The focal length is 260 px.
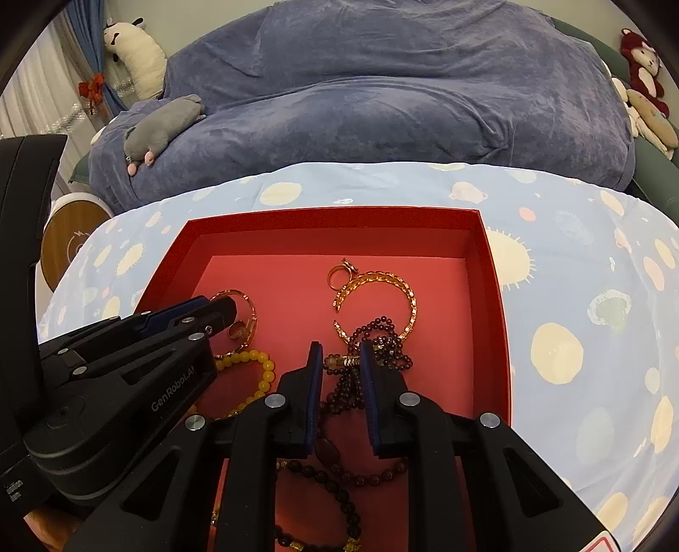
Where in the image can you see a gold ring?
(339,272)

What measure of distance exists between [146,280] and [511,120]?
863 mm

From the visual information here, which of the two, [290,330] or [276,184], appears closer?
[290,330]

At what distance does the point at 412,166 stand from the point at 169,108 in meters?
1.162

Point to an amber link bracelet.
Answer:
(382, 283)

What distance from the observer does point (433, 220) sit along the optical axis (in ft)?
0.546

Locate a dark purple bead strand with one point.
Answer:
[382, 340]

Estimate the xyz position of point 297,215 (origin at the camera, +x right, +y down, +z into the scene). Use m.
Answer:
(-0.032, -0.052, 0.186)

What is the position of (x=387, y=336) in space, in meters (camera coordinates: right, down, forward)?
(0.028, 0.030, 0.153)

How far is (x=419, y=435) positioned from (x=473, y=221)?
14.2 cm

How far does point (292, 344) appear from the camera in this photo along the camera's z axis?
175 millimetres

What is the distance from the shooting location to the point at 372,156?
25.75 inches

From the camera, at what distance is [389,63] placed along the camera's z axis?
2.339ft

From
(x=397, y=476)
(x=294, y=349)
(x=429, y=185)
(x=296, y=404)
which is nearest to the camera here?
(x=296, y=404)

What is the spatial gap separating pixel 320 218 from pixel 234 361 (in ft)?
0.390

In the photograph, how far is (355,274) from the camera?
0.647 feet

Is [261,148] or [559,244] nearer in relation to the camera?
[559,244]

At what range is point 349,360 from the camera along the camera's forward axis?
0.477 feet

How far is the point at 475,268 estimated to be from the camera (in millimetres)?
157

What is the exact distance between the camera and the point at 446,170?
0.866 ft

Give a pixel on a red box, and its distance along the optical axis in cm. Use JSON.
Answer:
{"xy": [492, 272], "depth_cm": 12.3}
